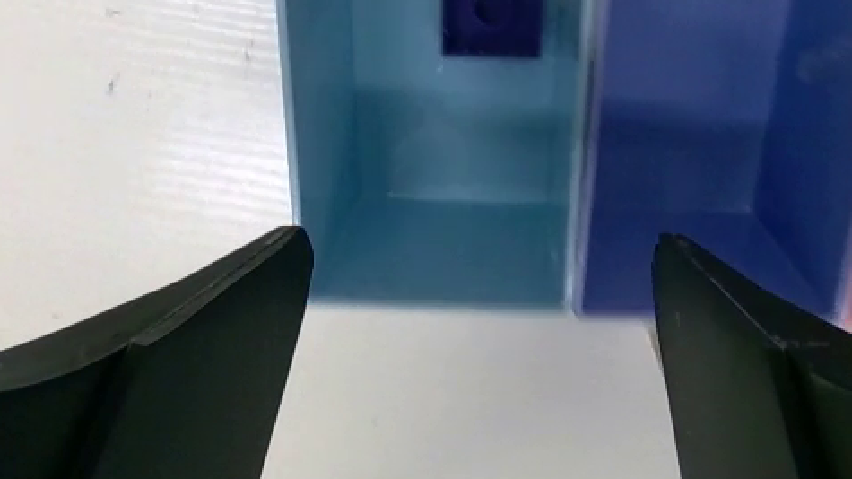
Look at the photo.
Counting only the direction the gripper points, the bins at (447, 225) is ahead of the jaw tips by 5.3 centimeters.
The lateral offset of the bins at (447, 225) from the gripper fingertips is 1.2 centimeters to the left.
